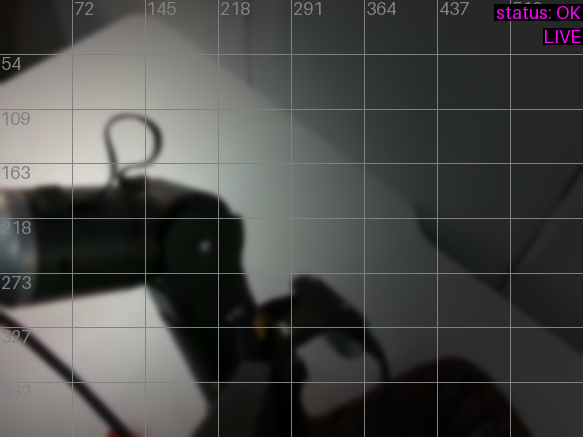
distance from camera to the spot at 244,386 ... 0.10 meters.
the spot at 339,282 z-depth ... 0.64 meters.
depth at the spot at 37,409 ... 0.55 meters.
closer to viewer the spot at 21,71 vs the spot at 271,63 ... The spot at 271,63.
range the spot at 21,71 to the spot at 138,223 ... 1.15 meters.
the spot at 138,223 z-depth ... 0.30 meters.
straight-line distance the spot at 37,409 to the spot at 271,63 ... 0.45 meters.
